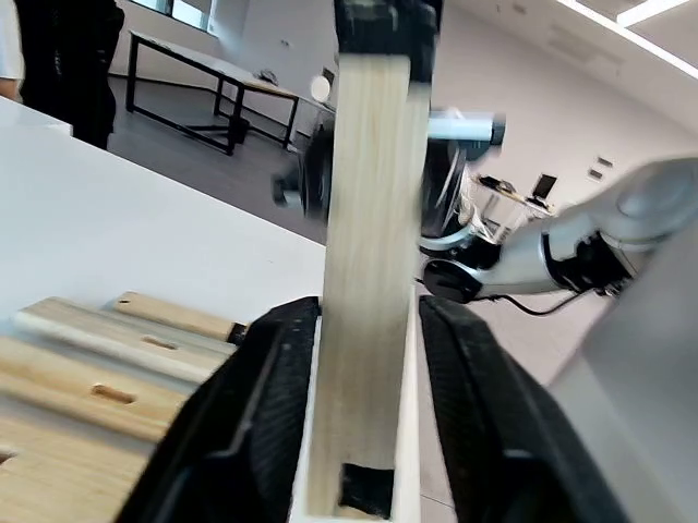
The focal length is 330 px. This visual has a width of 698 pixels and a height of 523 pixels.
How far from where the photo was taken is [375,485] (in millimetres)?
109

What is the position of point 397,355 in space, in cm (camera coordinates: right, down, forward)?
(1.1, 2.2, 9.8)

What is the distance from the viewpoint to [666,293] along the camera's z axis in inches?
9.86

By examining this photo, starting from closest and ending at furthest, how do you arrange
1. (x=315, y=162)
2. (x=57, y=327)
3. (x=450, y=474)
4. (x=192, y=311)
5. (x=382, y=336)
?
(x=450, y=474) < (x=382, y=336) < (x=315, y=162) < (x=57, y=327) < (x=192, y=311)

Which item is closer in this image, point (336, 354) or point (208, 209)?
point (336, 354)

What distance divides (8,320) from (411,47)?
375 millimetres

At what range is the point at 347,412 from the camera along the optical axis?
100 mm

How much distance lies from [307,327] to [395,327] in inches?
1.09

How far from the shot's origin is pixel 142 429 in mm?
237

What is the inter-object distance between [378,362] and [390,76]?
90 millimetres

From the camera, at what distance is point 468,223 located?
0.345 metres

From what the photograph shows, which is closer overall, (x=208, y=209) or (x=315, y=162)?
(x=315, y=162)

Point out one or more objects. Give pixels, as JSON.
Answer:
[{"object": "long black-framed table", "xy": [208, 82]}, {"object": "distant monitor", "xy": [544, 185]}]

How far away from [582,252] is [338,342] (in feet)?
1.006

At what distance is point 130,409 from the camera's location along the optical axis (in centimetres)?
24.3

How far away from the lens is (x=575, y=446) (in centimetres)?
5.4

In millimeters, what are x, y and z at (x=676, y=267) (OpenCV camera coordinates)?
(242, -12, 251)

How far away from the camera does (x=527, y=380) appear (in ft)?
0.197
